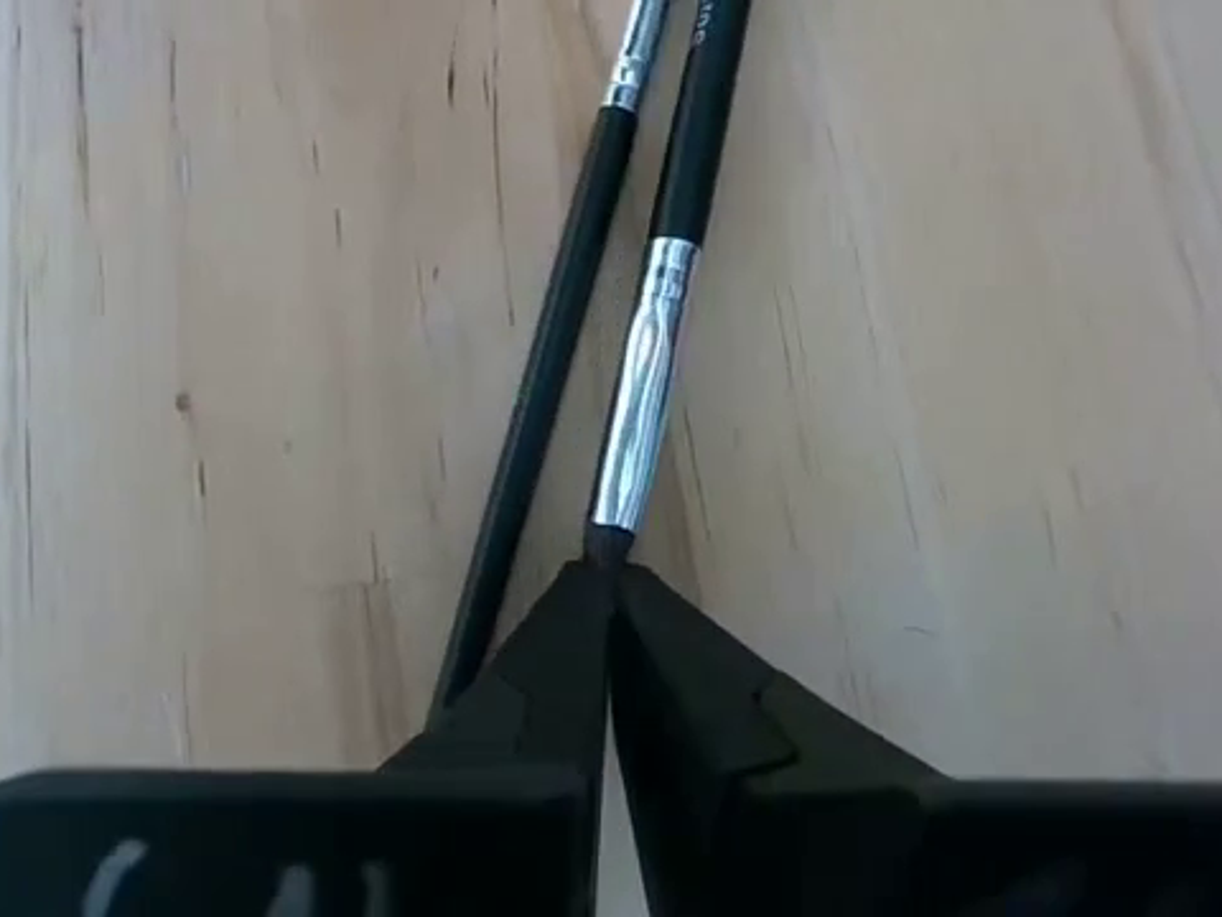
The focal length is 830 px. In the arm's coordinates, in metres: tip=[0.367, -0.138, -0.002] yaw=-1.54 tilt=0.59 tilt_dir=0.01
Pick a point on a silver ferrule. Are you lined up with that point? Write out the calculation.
Silver ferrule: at (625, 482)
Where the gripper would land: (619, 608)
Error right in the image ≈ -0.001 m
Error up in the image ≈ 0.013 m
Image right, in the arm's axes = (cos(yaw), sin(yaw)) = (cos(-1.54), sin(-1.54)) = (0.031, -1.000)
Image up, in the arm's axes = (-sin(yaw), cos(yaw)) = (1.000, 0.031)
Move = error right × image right + error up × image up = -0.001 × (0.031, -1.000) + 0.013 × (1.000, 0.031) = (0.013, 0.001) m
Goal = tip + move = (0.367, -0.138) + (0.013, 0.001) = (0.380, -0.137) m
Length of the move = √(0.013² + 0.001²) = 0.013 m
Lined up (within 0.02 m)? 0.013 < 0.02, so yes
